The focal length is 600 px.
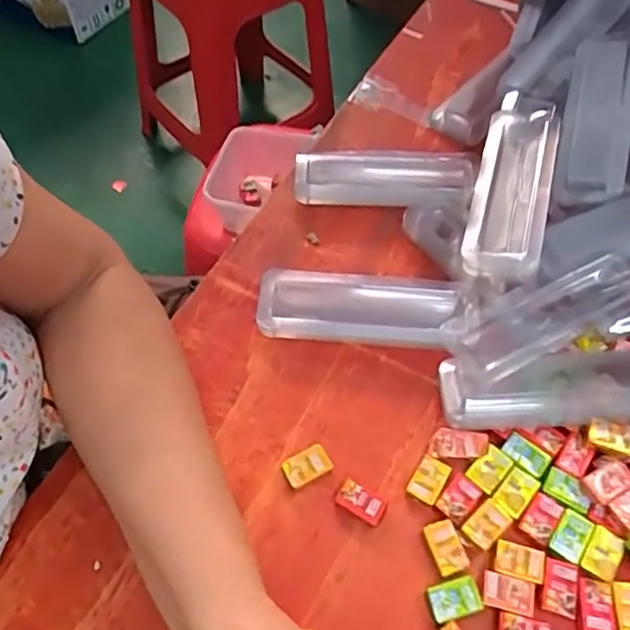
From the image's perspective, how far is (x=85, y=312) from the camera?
0.305 metres

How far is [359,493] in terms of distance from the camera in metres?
0.329

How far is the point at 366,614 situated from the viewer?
30.6 centimetres

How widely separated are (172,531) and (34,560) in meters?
0.106

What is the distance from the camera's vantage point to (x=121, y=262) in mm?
332

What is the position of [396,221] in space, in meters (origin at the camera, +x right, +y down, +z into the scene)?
(0.058, -0.067, 0.430)

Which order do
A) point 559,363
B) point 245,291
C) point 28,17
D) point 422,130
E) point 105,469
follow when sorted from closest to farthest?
point 105,469, point 559,363, point 245,291, point 422,130, point 28,17

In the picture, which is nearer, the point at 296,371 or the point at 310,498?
the point at 310,498

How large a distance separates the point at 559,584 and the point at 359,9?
1488mm

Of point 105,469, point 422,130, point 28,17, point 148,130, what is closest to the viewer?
point 105,469

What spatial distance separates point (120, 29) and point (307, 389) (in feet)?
4.569

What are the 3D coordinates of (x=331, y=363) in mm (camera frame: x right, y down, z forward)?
(11, 31, 382)

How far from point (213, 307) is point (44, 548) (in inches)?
6.76

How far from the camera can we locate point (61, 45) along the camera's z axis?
1.422 metres

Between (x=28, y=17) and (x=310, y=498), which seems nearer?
(x=310, y=498)

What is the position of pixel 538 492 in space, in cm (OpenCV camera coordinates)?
(12.4, 9.9, 33.3)

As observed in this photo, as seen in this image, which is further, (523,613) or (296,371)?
(296,371)

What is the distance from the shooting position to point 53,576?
311 millimetres

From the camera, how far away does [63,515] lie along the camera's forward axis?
0.326 m

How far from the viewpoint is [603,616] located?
0.984ft

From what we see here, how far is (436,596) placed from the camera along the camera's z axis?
0.990 feet

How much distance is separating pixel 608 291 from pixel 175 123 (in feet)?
3.287

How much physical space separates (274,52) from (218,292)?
1043 millimetres
